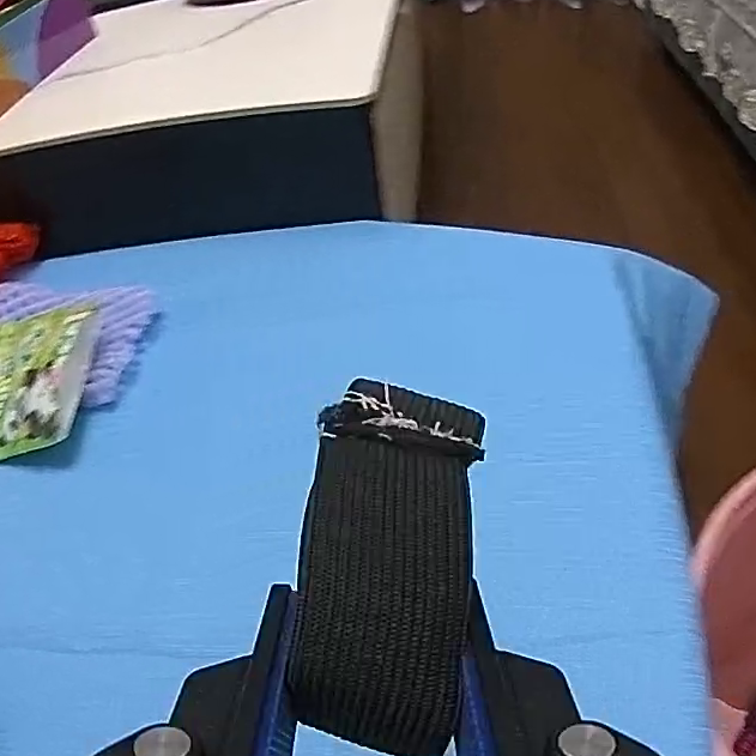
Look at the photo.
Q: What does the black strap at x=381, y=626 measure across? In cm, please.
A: Approx. 2.5 cm.
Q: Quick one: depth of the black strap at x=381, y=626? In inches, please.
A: Approx. 4.1 in.
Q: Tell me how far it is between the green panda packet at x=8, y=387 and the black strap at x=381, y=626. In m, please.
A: Approx. 0.351 m.
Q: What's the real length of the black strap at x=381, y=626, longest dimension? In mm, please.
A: Approx. 57 mm.
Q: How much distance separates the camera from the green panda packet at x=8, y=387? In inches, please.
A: Approx. 15.0 in.
